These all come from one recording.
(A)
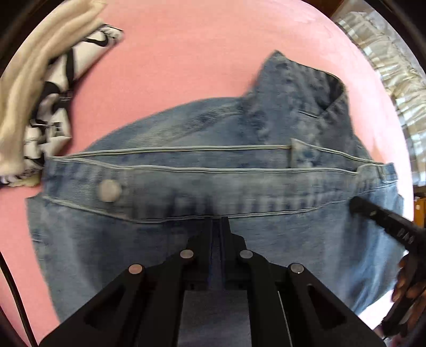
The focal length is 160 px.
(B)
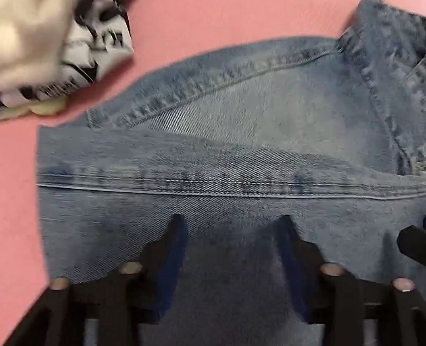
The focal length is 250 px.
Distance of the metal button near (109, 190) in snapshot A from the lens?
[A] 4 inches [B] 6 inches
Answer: A
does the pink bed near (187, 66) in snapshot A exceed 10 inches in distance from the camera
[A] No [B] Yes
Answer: A
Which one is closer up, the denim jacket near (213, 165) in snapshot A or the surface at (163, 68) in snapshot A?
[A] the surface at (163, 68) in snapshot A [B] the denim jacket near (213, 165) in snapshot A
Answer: B
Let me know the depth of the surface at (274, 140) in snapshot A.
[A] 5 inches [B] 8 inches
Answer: A
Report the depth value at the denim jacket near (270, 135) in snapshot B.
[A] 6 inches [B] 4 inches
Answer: A
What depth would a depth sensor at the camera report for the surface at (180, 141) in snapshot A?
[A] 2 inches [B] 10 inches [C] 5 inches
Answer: C
